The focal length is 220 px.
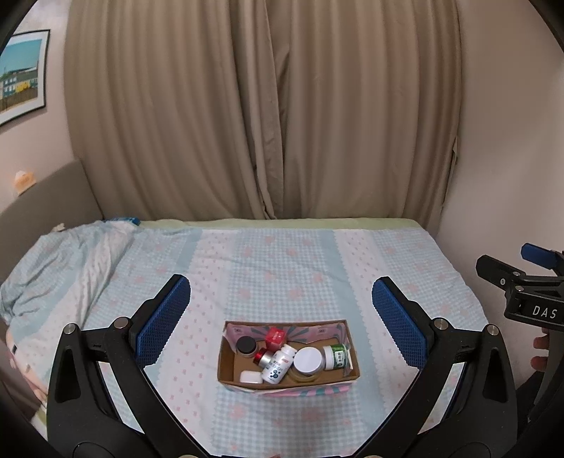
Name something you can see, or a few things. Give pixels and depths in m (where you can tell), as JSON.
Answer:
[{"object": "green label", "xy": [337, 356], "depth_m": 0.442}, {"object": "bed", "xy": [282, 267], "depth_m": 0.800}, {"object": "white-lidded jar", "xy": [307, 362], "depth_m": 0.422}, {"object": "white bottle", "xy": [278, 362], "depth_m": 0.424}, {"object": "rumpled quilt", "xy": [67, 260]}, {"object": "small white block", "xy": [251, 377], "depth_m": 0.433}]

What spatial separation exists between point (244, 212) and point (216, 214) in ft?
0.480

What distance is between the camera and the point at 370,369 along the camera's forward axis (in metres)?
0.449

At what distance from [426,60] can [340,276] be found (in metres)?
1.095

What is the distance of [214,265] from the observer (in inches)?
31.66

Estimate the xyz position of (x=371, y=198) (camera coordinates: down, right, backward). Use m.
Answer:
(-0.097, 0.446, -1.025)

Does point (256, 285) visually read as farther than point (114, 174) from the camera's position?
No

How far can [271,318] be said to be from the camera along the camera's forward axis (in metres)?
0.616

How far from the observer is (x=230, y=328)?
505 mm

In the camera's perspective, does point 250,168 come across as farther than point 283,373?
Yes

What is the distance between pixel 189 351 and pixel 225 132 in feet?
2.801

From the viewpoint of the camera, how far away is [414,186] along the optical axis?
102.4cm

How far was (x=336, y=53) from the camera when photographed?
0.674 m

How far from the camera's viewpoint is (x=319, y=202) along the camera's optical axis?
1.064 meters

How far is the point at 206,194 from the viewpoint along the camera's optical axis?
1.015 meters

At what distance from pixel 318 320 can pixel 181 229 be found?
751mm

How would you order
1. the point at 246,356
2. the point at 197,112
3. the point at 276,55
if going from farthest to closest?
the point at 197,112
the point at 276,55
the point at 246,356

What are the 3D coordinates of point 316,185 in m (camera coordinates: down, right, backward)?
(-0.153, 0.163, -1.041)
